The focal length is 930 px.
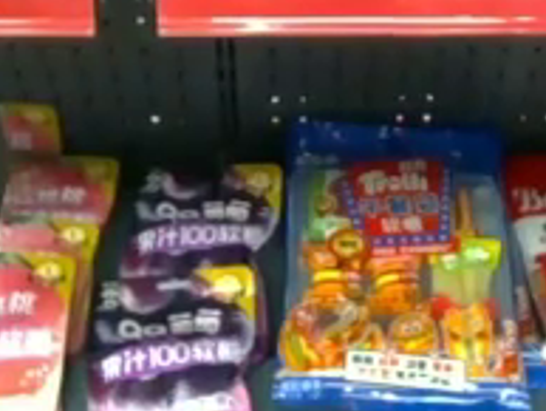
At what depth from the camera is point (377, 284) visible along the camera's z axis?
625 mm

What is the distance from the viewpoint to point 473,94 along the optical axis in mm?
719

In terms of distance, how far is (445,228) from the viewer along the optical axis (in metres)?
0.653

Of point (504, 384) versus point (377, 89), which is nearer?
point (504, 384)

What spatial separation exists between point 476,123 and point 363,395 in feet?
0.861

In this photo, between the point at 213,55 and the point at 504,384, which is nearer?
the point at 504,384

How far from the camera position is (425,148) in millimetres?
701

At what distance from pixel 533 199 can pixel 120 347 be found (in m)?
0.326

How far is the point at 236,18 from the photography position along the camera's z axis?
0.860 feet

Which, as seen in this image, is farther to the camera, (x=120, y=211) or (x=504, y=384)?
(x=120, y=211)

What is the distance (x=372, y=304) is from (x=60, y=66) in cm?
30.0

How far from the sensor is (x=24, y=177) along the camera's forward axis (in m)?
0.711

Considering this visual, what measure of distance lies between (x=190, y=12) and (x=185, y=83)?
1.496ft

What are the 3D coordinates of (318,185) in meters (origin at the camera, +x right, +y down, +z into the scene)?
(0.035, -0.014, 0.676)

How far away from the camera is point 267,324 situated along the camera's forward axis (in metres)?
0.633

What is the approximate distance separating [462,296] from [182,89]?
0.266 m

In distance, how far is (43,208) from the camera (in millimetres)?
686

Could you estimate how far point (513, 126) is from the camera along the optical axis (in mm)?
737

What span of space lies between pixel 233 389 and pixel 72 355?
11.5 cm

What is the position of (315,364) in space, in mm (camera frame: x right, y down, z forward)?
(28, 101, 591)

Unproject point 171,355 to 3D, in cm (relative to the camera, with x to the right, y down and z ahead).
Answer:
(-6.5, 9.8, 61.3)
